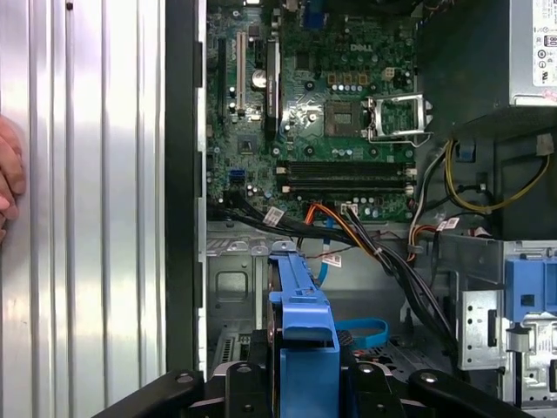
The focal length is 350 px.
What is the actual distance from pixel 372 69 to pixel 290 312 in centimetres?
36.7

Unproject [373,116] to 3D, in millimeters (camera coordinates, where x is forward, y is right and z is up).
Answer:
(398, 112, 113)

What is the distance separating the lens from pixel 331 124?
1.310 feet

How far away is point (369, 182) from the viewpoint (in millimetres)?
398

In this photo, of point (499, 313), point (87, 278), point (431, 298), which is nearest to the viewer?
point (499, 313)

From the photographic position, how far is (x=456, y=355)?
0.906ft

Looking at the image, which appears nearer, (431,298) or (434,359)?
(431,298)

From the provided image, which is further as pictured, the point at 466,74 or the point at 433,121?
the point at 433,121

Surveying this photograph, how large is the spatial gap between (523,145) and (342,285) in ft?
0.842

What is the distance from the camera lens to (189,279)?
0.763 ft

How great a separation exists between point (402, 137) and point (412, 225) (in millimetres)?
104

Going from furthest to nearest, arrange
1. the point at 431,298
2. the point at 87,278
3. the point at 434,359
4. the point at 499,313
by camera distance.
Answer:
the point at 87,278, the point at 434,359, the point at 431,298, the point at 499,313

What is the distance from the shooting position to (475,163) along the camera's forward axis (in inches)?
16.72

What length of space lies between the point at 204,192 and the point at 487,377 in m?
0.267

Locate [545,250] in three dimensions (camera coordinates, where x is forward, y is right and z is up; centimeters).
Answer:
(26.2, 20.6, -2.8)

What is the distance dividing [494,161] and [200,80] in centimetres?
37.6

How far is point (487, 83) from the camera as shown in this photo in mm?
291

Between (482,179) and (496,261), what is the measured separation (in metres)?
0.189

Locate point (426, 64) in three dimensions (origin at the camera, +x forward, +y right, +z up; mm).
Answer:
(397, 173, 173)

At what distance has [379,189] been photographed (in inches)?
15.73

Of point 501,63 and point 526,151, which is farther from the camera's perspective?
point 526,151

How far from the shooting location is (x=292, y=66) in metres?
0.397

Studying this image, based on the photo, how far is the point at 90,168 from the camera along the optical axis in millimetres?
397
